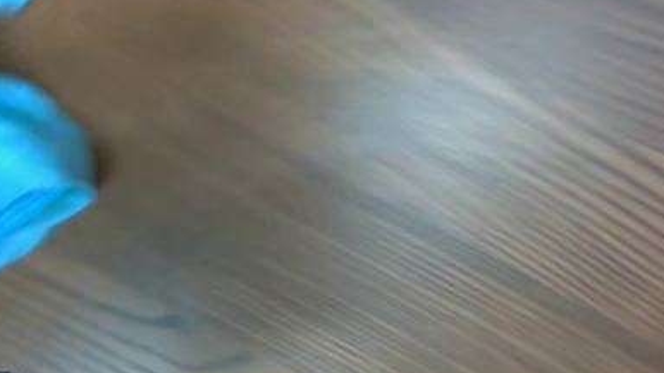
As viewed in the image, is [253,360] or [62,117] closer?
[62,117]

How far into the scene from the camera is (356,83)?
0.791 feet

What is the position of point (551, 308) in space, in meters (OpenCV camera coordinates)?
(0.097, 0.055, 0.261)

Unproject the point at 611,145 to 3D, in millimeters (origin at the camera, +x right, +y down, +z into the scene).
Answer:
(118, -17, 254)

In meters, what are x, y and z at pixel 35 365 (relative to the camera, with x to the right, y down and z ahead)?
(-0.139, 0.084, 0.244)

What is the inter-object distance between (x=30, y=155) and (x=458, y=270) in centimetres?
18.9

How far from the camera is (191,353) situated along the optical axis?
25.0 cm

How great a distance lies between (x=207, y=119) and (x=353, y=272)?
0.306 ft

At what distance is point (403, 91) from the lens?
24.3 cm

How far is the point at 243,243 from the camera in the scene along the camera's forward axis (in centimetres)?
24.5

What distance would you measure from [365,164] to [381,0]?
68 mm

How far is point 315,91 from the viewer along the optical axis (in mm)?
240

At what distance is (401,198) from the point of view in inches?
9.80

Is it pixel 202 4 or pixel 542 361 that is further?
pixel 542 361

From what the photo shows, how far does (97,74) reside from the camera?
23.1 cm

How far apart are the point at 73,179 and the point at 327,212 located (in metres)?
0.109

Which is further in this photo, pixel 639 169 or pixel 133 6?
pixel 639 169

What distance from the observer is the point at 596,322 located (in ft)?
0.865

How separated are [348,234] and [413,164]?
4.2 cm

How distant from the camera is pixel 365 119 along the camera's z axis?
9.57 inches

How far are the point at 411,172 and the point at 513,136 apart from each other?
0.045m
